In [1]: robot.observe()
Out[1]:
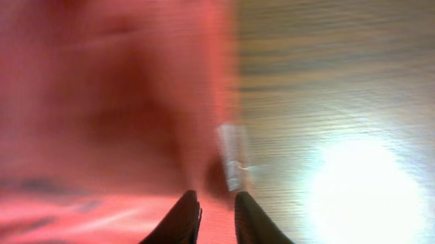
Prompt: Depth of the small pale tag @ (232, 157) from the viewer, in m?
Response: 0.140

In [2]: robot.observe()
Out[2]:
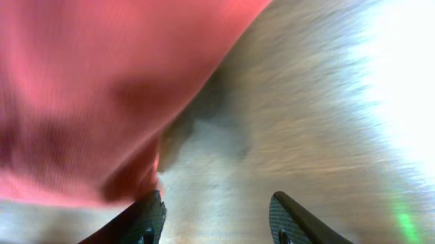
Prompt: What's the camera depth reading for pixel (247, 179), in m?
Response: 0.125

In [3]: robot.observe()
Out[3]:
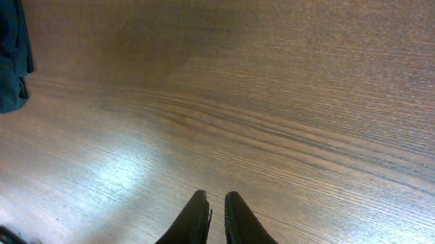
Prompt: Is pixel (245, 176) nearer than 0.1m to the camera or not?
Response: no

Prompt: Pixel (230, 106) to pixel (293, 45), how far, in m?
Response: 0.087

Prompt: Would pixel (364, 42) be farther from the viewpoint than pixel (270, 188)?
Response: no

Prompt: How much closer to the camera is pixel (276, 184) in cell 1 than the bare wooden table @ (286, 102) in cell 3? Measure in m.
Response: 0.073

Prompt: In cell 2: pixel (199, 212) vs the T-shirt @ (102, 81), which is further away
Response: pixel (199, 212)

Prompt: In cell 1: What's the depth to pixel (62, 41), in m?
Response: 0.131

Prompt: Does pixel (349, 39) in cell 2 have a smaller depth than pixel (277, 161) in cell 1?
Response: yes

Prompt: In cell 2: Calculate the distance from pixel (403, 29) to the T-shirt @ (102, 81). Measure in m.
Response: 0.102

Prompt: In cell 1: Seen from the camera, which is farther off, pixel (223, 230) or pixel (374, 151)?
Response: pixel (223, 230)

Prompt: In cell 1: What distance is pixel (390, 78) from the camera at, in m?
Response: 0.118

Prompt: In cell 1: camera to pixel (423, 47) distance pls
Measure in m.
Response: 0.112

